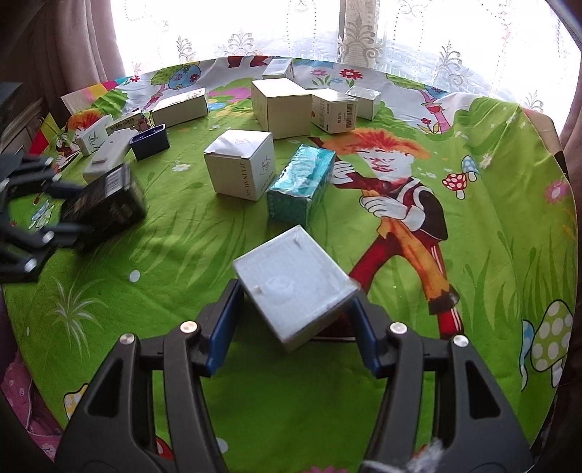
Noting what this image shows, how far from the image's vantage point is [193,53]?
40.6 centimetres

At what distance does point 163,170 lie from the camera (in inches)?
8.15

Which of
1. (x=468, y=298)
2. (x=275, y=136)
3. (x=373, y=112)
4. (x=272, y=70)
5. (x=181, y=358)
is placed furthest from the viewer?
(x=272, y=70)

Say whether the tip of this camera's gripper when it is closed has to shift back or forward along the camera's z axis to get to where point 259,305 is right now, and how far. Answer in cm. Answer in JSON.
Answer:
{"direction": "back", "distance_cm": 4.2}

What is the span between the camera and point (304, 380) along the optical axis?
9.3cm

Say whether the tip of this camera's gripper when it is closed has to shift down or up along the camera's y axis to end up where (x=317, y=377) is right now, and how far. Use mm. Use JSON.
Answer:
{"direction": "down", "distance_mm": 40}

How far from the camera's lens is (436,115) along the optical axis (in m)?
0.276

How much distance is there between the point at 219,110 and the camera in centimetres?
31.0

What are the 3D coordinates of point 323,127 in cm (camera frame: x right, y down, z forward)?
(3.6, -11.8, 24.8)

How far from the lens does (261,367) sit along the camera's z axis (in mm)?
98

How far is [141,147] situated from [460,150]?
38.4 cm

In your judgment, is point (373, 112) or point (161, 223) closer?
point (161, 223)

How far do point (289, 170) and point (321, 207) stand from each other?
37 mm

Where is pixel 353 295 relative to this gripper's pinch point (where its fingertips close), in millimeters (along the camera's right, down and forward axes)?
(25, -7, -38)

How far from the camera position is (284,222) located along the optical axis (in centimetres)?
15.8

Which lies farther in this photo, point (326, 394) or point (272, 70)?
point (272, 70)

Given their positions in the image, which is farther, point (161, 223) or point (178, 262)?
point (161, 223)

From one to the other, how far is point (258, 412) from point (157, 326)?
7.8 centimetres

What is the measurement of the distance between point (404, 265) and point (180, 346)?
0.137m

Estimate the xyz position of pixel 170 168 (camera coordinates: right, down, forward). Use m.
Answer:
(-0.132, -0.062, 0.208)

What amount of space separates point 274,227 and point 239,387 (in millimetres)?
106

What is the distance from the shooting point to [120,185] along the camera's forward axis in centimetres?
12.6

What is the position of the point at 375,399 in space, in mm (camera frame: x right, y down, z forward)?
(42, 89, 83)

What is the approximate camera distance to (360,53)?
33.2 centimetres

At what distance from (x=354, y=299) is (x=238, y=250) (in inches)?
3.24

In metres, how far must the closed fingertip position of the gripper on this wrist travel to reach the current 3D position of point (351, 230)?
0.058

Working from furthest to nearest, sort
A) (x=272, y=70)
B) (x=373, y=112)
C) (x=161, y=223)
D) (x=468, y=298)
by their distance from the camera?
(x=272, y=70) → (x=373, y=112) → (x=161, y=223) → (x=468, y=298)
